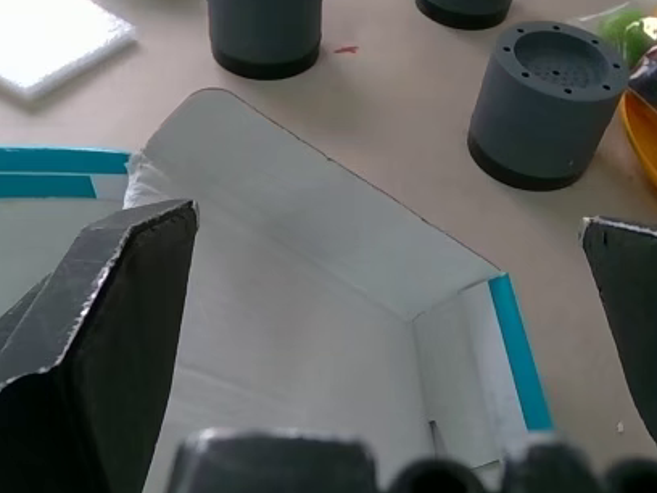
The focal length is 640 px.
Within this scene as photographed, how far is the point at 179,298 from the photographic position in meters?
0.091

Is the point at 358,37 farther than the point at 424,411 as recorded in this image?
Yes

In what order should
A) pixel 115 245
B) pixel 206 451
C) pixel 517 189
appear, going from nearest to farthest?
pixel 206 451 → pixel 115 245 → pixel 517 189

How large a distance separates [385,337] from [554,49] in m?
0.196

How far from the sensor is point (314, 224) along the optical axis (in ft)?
0.839

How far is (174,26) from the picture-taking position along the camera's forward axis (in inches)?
17.31

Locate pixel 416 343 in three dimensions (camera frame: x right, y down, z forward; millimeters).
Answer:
(37, 41, 274)

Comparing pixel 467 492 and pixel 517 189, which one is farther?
pixel 517 189

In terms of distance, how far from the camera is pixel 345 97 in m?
0.413

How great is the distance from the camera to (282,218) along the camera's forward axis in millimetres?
252

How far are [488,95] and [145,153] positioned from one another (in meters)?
0.205

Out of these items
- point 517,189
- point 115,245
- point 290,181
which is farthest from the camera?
point 517,189

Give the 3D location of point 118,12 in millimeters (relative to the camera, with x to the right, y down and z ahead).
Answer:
(-149, -167, 444)

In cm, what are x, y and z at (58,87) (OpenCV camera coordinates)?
(-16.3, -9.6, 38.3)

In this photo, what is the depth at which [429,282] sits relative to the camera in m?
0.267

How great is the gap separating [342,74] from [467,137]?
9.9 centimetres

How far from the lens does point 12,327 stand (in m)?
0.063

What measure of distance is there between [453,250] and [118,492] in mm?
202

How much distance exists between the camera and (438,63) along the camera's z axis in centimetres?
44.3

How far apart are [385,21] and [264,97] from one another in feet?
0.433

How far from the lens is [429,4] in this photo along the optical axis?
1.563ft

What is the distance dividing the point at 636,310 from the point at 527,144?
268 mm

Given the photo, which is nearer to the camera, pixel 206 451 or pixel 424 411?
pixel 206 451
